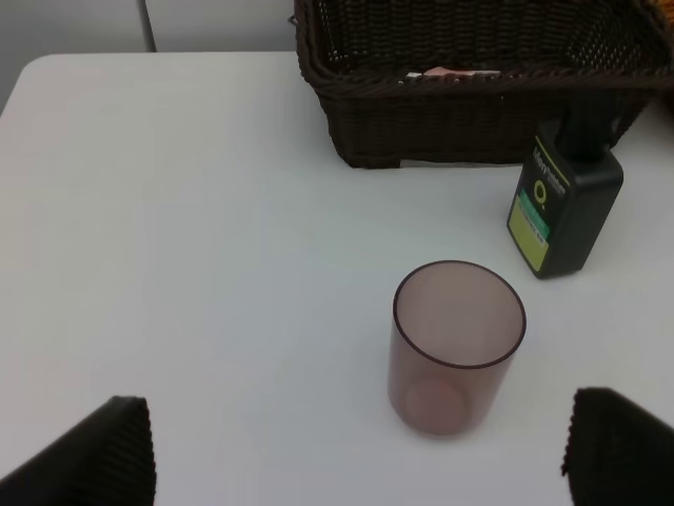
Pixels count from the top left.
Q1. Which side of centre, right or left, is the only one the cup near 459,318 is present in?
A1. Right.

Q2. Sweeping your eyes across this photo in one direction, from which side, right or left, should you start so that the cup near 459,318 is seen before the dark bottle near 570,183?
A2. Left.

Q3. Sorting the image centre and the dark bottle near 570,183 by x ascending, which comes first, the object or the centre?
A3. The centre.

